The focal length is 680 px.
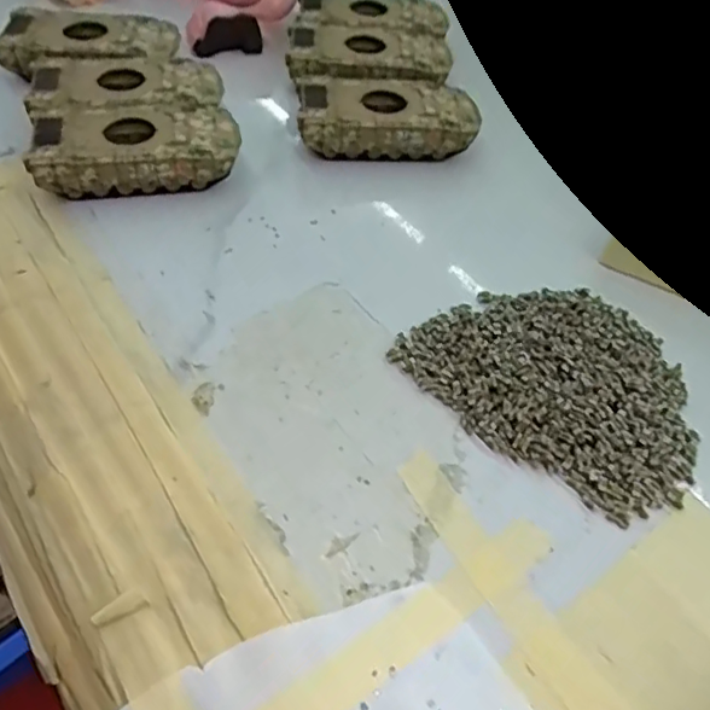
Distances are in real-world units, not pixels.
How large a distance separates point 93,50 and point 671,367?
339 mm

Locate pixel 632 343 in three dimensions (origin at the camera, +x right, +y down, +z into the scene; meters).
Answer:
(0.118, -0.005, 0.289)

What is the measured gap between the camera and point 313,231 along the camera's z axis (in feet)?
1.078

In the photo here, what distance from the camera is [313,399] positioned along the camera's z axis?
0.871 ft

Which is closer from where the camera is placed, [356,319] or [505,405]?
[505,405]

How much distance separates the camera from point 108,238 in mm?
317

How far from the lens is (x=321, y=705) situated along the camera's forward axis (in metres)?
0.192

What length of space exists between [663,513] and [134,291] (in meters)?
0.227

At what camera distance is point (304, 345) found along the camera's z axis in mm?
280

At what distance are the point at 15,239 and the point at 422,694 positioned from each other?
253 millimetres

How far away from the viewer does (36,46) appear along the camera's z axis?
381mm

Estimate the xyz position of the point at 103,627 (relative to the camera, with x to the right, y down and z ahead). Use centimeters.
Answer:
(-7.4, 8.0, 19.9)

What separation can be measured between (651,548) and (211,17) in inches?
14.94

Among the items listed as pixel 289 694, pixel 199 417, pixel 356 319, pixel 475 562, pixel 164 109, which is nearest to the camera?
pixel 289 694

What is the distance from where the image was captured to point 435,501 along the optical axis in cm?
23.9

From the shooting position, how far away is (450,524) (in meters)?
0.234

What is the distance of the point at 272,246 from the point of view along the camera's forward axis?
320 mm

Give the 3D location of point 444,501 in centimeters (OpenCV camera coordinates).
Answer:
(3.2, 5.2, 24.0)

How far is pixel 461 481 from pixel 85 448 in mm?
133

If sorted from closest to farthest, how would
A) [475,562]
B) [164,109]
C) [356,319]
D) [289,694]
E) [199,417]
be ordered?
[289,694], [475,562], [199,417], [356,319], [164,109]

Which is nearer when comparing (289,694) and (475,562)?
(289,694)

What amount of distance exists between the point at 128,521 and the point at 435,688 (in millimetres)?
107
